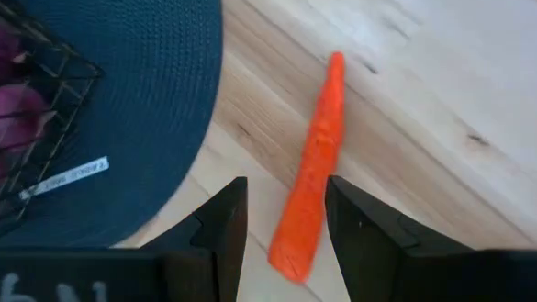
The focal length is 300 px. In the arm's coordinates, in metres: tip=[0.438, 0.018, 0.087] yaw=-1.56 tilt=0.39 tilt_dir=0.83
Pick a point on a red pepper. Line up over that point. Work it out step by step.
Red pepper: at (319, 168)
Spot straight below the gripper: (312, 157)
Gap right in the picture: about 0.004 m
Gap up in the picture: about -0.006 m
Picture right, in the arm's axes = (cos(yaw), sin(yaw)) = (cos(-1.56), sin(-1.56)) = (0.011, -1.000)
Picture up, in the arm's axes = (-sin(yaw), cos(yaw)) = (1.000, 0.011)
Move = gap right * picture right + gap up * picture up = 0.004 * (0.011, -1.000) + (-0.006) * (1.000, 0.011) = (-0.006, -0.004) m
Target = tip + move = (0.438, 0.018) + (-0.006, -0.004) = (0.432, 0.014) m
Distance to move = sqrt((-0.006)^2 + (-0.004)^2) = 0.007 m
Lined up to begin with (within 0.02 m)? 0.007 < 0.02, so yes
